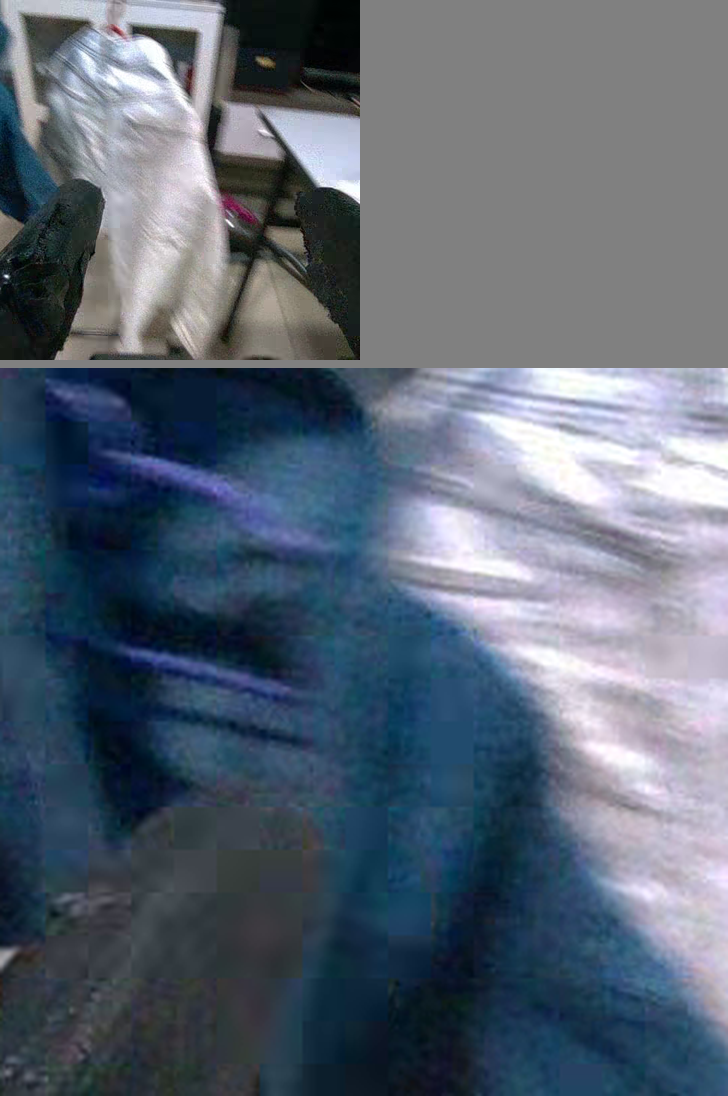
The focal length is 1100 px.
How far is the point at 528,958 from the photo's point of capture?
1.360 feet

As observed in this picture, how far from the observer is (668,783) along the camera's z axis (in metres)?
0.484

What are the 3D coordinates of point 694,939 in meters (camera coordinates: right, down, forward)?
(0.158, 0.100, 0.507)

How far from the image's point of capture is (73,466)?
15.62 inches

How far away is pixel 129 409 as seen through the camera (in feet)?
1.288

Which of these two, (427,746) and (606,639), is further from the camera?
(606,639)

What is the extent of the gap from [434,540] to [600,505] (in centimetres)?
8.7

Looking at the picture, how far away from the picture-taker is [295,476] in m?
0.384

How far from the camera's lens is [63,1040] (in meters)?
0.067

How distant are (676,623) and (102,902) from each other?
0.401m

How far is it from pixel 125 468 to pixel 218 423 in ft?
0.117

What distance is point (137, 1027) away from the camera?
71mm

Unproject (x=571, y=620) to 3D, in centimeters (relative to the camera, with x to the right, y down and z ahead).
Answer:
(9.1, -4.9, 47.8)

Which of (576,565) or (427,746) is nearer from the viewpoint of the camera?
(427,746)

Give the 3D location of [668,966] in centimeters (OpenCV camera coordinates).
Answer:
(11.7, 9.1, 40.9)

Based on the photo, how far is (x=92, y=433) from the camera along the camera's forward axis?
0.394m

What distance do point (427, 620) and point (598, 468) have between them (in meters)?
0.129

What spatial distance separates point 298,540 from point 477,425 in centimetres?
13.5

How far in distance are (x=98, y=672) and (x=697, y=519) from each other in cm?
23.6

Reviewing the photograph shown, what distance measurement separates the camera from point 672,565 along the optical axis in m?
0.433
